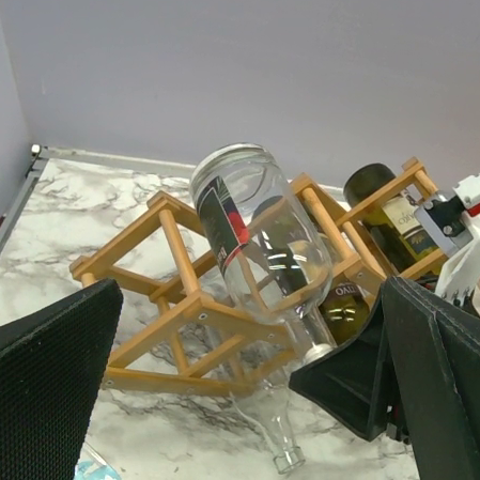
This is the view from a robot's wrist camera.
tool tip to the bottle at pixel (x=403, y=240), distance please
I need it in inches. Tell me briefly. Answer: Measured from the fingertips, the bottle at pixel (x=403, y=240) is 17 inches away.
